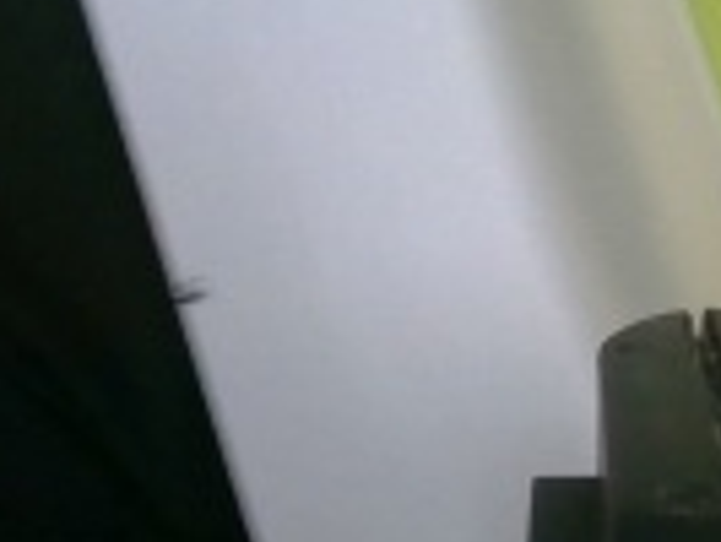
<question>What margin of depth does point x=680, y=186 have over point x=680, y=365? Answer in inches. Leave out the unit.</question>
<answer>2.1</answer>
<question>What margin of depth does point x=490, y=387 have over point x=702, y=338? Answer in inches. Leave out the unit.</question>
<answer>1.6</answer>
<question>So how far is point x=555, y=46 from point x=702, y=338? Answer in inches. Leave out the unit.</question>
<answer>2.6</answer>
<question>Range to point x=468, y=517? Answer in inches. Leave out the unit.</question>
<answer>5.8</answer>
<question>Could you estimate how far point x=197, y=289 is from the camera? Answer in inches. Leave out the unit.</question>
<answer>6.5</answer>
<question>What's the depth of point x=555, y=46 in this frame? Answer in inches. Leave out the unit.</question>
<answer>6.5</answer>
